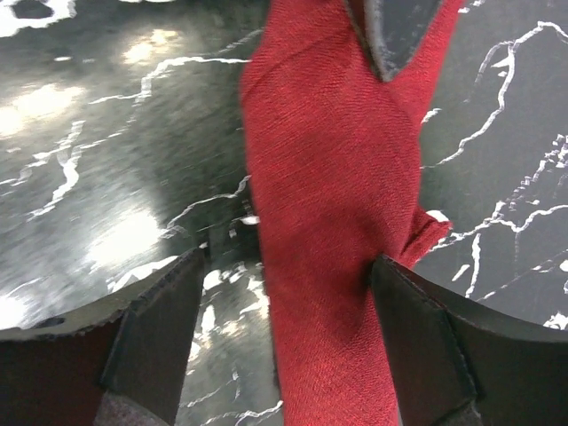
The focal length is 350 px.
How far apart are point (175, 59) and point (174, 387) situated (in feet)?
0.389

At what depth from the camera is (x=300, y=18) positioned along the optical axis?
12.4 centimetres

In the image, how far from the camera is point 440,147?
160mm

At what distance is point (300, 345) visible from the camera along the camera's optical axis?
0.142 metres

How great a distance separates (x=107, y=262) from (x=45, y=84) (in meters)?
0.074

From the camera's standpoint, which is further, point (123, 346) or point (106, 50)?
point (106, 50)

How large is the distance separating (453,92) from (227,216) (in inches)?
4.51

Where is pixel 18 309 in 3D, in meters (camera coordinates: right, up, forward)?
(-0.117, -0.040, 0.150)

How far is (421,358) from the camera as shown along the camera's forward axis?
93mm

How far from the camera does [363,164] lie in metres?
0.133

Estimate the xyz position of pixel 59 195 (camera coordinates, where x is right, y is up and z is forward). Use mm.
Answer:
(-93, 9, 140)

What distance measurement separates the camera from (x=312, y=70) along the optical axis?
12.5cm

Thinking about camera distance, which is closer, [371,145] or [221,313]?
[371,145]

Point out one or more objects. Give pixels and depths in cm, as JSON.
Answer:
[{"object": "napkin", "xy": [328, 222], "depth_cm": 13.5}]

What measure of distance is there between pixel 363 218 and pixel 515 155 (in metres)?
0.092

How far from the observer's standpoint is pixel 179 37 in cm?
13.1

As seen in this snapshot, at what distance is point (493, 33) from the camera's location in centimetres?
15.0

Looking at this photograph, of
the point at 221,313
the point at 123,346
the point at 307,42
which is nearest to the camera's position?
the point at 123,346
